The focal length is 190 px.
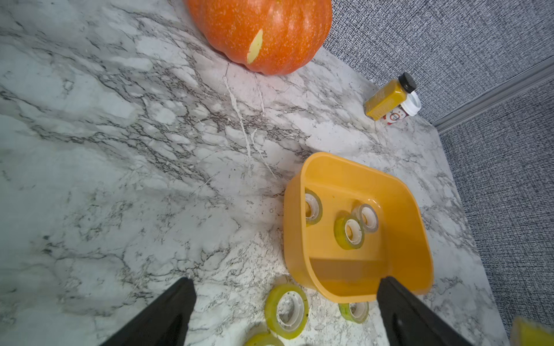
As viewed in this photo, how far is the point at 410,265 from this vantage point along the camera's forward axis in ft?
0.99

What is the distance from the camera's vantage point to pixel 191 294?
0.09 meters

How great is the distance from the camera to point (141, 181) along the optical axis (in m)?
0.19

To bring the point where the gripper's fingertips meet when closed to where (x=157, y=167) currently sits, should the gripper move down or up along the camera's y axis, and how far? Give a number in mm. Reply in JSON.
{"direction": "up", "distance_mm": 59}

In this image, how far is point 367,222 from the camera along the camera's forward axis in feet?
1.03

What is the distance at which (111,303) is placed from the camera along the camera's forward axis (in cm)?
15.4

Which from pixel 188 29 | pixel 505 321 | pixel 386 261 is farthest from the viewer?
pixel 505 321

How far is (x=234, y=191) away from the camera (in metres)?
0.24

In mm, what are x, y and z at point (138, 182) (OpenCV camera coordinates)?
(-142, 6, 190)

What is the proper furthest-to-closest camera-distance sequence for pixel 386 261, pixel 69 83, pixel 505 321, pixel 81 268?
pixel 505 321
pixel 386 261
pixel 69 83
pixel 81 268

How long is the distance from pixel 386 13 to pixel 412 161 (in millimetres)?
333

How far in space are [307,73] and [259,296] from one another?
0.38m

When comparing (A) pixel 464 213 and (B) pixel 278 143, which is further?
(A) pixel 464 213

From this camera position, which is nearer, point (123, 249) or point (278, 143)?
point (123, 249)

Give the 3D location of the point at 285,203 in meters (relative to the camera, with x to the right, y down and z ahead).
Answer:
(0.004, 0.033, 0.249)

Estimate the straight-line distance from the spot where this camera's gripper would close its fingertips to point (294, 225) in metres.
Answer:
0.12

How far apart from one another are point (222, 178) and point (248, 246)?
0.08 m

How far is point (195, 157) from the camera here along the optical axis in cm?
22.6

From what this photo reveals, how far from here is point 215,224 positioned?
213 mm

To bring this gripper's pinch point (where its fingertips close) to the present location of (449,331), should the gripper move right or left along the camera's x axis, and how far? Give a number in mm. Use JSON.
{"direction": "right", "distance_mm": 53}

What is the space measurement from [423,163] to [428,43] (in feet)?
0.94

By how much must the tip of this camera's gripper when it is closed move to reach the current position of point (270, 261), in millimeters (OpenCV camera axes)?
(-15, 45, 134)

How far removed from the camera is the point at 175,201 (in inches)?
7.92

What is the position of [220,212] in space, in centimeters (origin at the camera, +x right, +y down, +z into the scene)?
(-7.0, 3.9, 22.0)

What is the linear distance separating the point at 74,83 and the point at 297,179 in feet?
0.79

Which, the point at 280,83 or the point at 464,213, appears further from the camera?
the point at 464,213

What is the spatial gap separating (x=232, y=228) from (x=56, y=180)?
154mm
